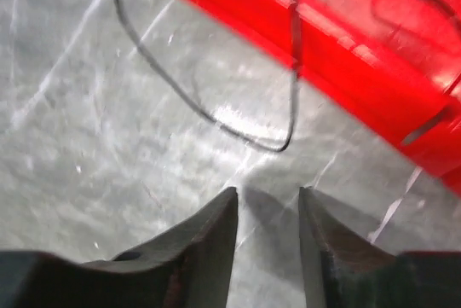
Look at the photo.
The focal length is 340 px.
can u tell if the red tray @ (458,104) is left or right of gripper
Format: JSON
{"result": "right"}

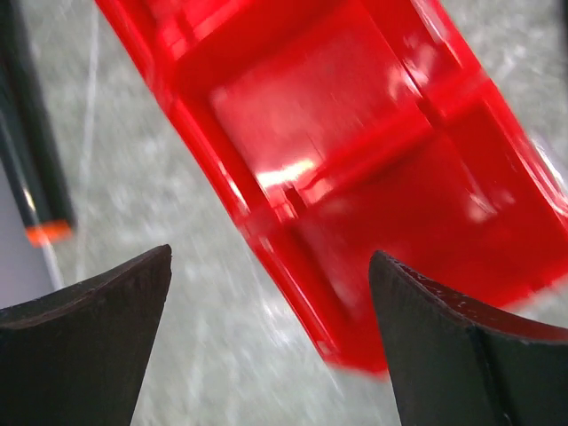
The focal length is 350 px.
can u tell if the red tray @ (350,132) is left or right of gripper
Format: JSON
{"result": "right"}

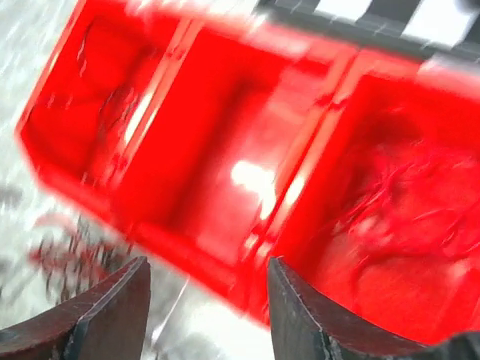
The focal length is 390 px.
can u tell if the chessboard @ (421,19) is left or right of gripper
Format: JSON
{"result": "right"}

